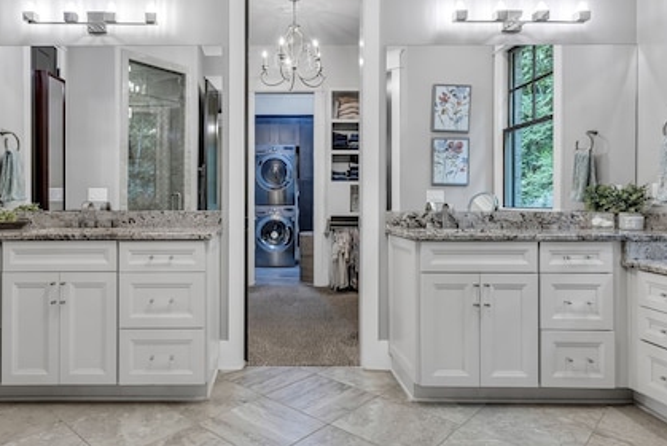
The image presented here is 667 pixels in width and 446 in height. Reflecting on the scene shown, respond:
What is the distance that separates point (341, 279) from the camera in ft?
17.4

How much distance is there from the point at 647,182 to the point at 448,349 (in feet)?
5.57

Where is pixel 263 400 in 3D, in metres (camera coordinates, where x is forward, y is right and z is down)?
(2.47, -0.39, 0.95)

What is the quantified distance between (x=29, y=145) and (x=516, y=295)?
2991 mm

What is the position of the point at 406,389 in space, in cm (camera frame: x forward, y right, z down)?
(266, 39, 92)

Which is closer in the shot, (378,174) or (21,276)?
(21,276)

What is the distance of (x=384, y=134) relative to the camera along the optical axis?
3.02 meters

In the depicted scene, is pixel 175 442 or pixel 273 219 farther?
pixel 273 219

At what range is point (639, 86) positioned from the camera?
10.3 ft

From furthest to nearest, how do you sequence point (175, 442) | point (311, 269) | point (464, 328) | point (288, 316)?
point (311, 269) → point (288, 316) → point (464, 328) → point (175, 442)

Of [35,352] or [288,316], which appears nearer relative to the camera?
[35,352]

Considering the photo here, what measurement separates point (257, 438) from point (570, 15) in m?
3.12

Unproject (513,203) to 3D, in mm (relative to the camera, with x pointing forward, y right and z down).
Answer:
(3143, 1123, -132)

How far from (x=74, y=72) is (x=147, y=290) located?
61.1 inches

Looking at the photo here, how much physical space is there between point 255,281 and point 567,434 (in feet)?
12.9

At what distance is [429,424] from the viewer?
2315 mm

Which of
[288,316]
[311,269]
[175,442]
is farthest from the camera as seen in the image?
[311,269]

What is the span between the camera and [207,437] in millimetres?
2045

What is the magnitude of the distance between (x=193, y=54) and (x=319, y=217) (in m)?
2.93

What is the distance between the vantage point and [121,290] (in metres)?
2.27

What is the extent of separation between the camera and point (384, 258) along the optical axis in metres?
3.03

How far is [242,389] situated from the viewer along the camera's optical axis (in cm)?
258

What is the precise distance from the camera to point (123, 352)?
2268mm
